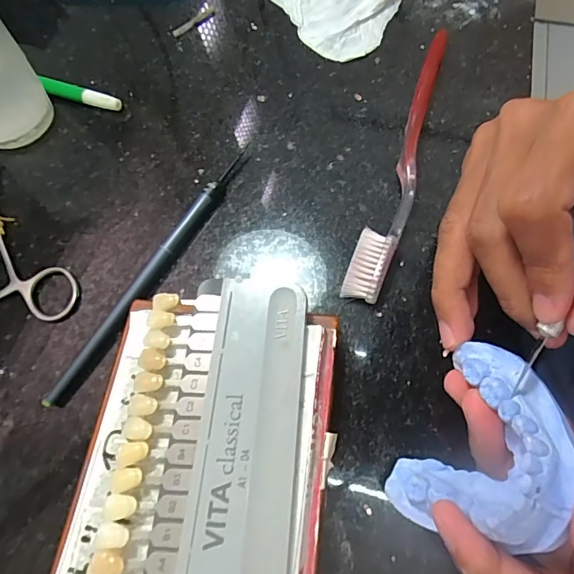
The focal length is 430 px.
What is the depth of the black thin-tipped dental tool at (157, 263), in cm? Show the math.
Edges: (246, 151), (50, 407)
Actual span across the view ~ 16.5 cm
Span in the image = sqrt((246 - 50)**2 + (407 - 151)**2) = 322 px
Depth = focal length * actual span / span in the image = 430 * 16.5 / 322 = 22.0 cm
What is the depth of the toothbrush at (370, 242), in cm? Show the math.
Edges: (446, 30), (349, 298)
Actual span across the view ~ 16.2 cm
Span in the image = sqrt((446 - 349)**2 + (298 - 30)**2) = 285 px
Depth = focal length * actual span / span in the image = 430 * 16.2 / 285 = 24.4 cm
